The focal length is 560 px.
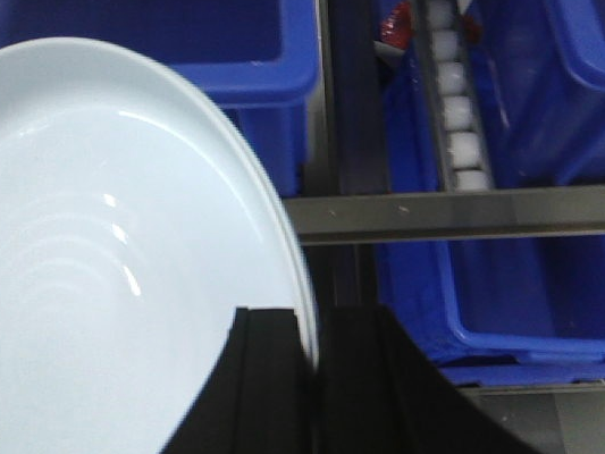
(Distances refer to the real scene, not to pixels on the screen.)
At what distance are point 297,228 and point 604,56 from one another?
25.3cm

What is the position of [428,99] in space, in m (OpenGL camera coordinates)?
(0.109, 0.111, -0.484)

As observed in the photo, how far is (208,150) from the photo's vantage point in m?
0.140

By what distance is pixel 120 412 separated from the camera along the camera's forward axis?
14.9cm

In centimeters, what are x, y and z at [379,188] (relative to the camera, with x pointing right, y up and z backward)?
(5.9, 2.9, -43.0)

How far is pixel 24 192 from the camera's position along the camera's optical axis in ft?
0.541

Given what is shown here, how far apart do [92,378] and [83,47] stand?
8.6 centimetres

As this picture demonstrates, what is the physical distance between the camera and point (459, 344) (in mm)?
690

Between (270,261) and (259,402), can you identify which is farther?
(270,261)

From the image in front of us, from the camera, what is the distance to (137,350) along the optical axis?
149 mm

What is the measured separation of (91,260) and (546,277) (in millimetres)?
874

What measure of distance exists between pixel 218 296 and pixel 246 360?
0.150 feet

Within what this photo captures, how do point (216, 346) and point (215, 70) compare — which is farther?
point (215, 70)

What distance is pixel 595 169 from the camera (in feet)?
1.360

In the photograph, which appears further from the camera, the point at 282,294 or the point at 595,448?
the point at 595,448

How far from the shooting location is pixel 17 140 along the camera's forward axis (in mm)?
166

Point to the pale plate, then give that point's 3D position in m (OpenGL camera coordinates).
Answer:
(73, 282), at (-0.062, -0.015, -0.157)

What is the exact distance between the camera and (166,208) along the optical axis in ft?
0.482
